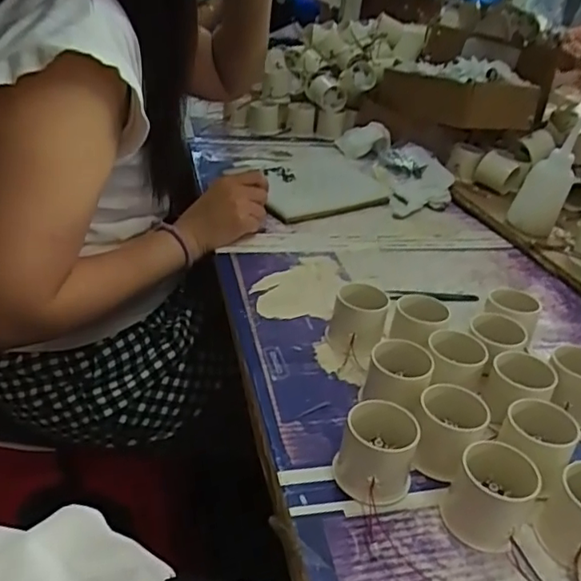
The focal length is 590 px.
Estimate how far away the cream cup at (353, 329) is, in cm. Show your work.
Edge pixels: (366, 284), (343, 364)
Real size ≈ 7.9 cm
Size in pixels = √((366 − 343)² + (364 − 284)²) = 83 px
Depth = focal length × real size / size in pixels = 590 × 7.9 / 83 = 56.2 cm
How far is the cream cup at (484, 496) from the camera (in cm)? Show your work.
Edge pixels: (513, 447), (466, 545)
Real size ≈ 7.3 cm
Size in pixels = √((513 − 466)² + (545 − 447)²) = 109 px
Depth = focal length × real size / size in pixels = 590 × 7.3 / 109 = 39.5 cm
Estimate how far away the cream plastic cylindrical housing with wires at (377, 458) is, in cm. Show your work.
Edge pixels: (375, 399), (375, 505)
Real size ≈ 7.5 cm
Size in pixels = 505 − 399 = 106 px
Depth = focal length × real size / size in pixels = 590 × 7.5 / 106 = 41.7 cm
